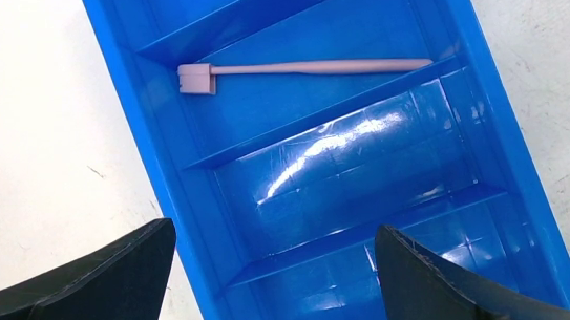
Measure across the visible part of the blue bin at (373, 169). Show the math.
Physical size ≈ 19.4 cm
Opposite edges: (159, 195), (494, 67)
Size in the image = √((494 − 159)² + (195 − 67)²) = 359 px
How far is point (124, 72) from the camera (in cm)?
24.4
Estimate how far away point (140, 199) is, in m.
0.341
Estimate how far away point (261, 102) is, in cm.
30.9
